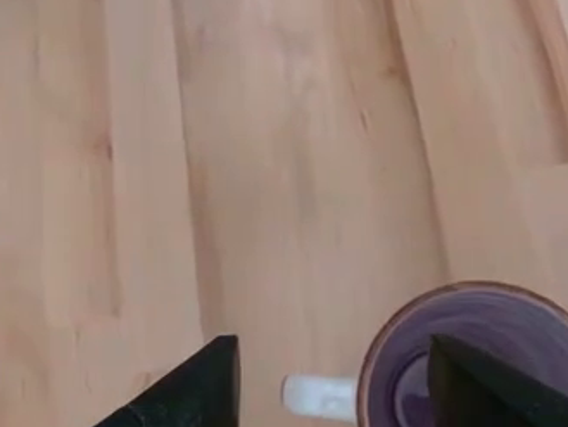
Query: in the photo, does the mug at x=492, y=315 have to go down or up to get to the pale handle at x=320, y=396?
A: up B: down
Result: B
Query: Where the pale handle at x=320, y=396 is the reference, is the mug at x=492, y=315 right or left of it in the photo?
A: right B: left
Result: A
